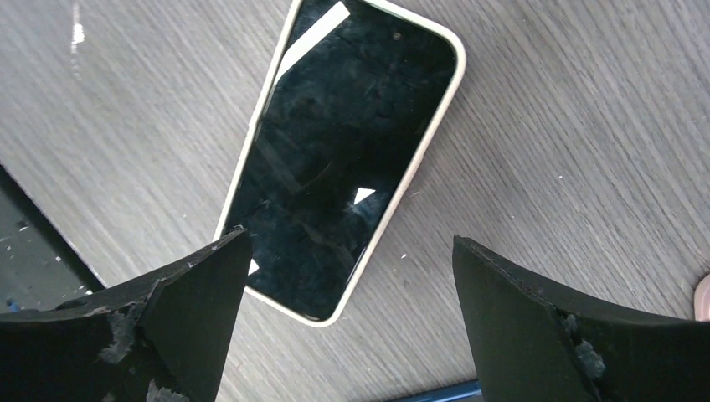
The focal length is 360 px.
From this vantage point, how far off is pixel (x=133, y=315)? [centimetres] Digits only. 7.4
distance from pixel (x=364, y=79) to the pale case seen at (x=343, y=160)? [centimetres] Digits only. 3.5
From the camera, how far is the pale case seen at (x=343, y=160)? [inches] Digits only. 6.3
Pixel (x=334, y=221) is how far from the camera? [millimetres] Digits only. 169
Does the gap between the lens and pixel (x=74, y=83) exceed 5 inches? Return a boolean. True
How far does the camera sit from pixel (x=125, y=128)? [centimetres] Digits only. 19.1
